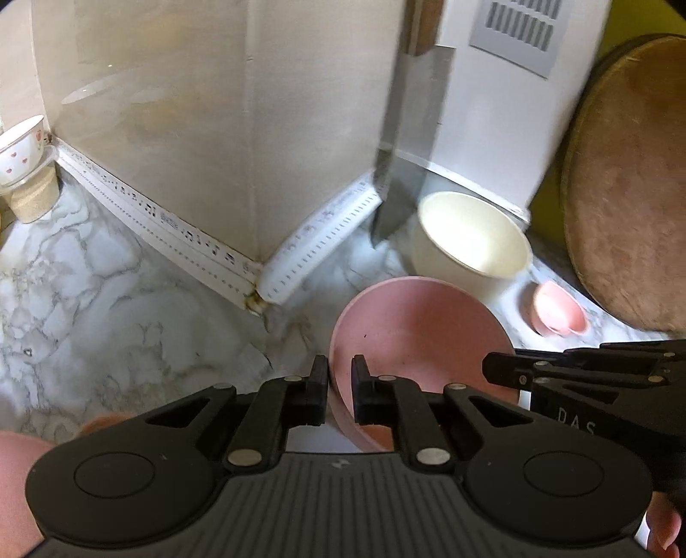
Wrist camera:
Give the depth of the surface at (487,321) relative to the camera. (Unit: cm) Its depth is about 18.0 cm.
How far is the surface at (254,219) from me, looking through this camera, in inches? The surface at (254,219) sits about 6.2 in away.
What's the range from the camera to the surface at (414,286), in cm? That's 19.3 cm.
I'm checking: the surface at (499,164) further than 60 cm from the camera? no
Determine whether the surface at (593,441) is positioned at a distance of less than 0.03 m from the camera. no
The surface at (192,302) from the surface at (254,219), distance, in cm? Looks like 12.6 cm.
